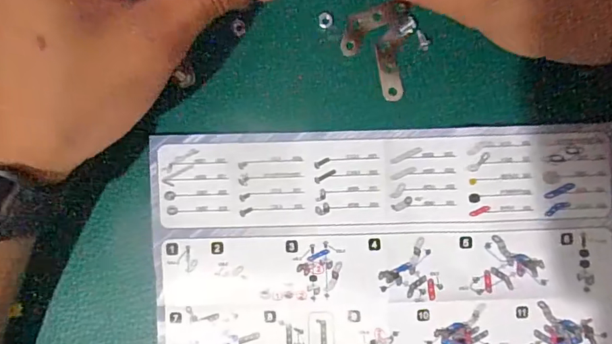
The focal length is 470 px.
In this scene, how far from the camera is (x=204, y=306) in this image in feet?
0.754

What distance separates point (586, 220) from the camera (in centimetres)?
22.4

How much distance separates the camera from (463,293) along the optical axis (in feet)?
0.734

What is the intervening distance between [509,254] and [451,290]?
0.033 m

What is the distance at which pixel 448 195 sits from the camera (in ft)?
0.740

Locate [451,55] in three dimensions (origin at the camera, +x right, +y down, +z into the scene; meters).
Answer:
(0.070, -0.056, 0.225)

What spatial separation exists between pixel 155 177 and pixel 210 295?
63 mm

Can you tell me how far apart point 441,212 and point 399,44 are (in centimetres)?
8.4

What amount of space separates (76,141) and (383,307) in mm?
151

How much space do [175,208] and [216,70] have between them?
0.071 meters

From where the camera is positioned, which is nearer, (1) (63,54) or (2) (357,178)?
(1) (63,54)

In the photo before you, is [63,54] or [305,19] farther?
[305,19]

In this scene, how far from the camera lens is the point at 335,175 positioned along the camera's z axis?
0.230 m

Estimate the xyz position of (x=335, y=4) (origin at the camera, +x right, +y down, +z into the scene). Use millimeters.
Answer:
(14, -81, 229)

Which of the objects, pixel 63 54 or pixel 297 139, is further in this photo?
pixel 297 139

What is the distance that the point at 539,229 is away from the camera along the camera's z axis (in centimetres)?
22.4

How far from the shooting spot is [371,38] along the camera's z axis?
0.229 m

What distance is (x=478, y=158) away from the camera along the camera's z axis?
223mm

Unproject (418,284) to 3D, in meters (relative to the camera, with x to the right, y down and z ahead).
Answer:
(0.054, 0.055, 0.225)

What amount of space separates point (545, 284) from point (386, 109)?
0.114 m

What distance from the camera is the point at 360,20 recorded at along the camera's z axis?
0.229 metres
